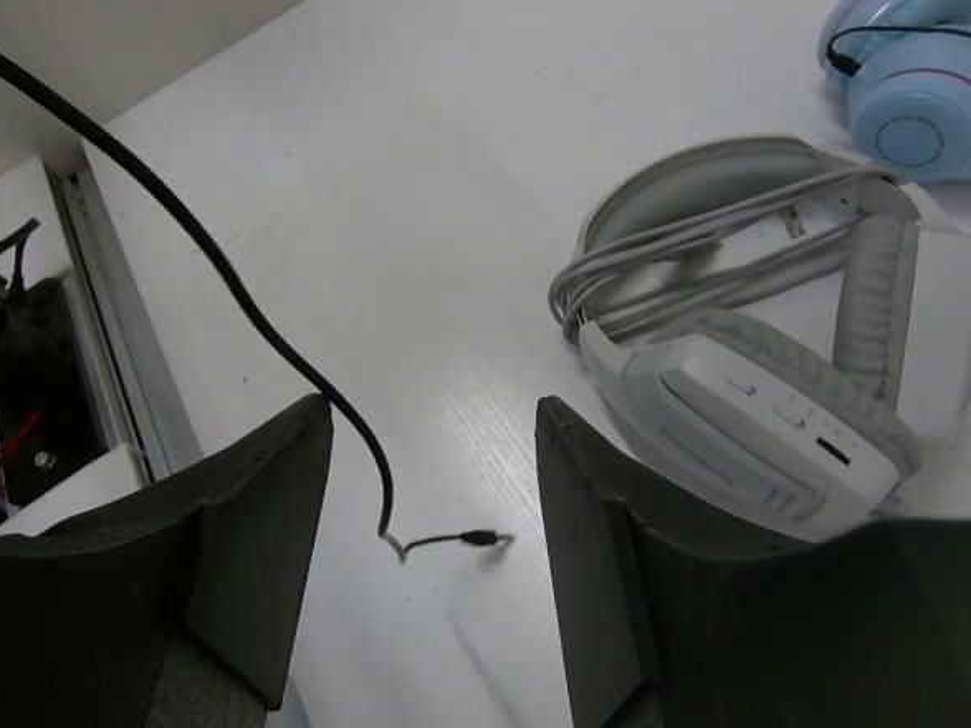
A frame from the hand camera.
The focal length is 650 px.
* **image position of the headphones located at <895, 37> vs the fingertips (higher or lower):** Higher.
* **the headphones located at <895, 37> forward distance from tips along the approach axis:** 27.2 centimetres.
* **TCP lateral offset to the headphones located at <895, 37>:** 24.8 centimetres right.
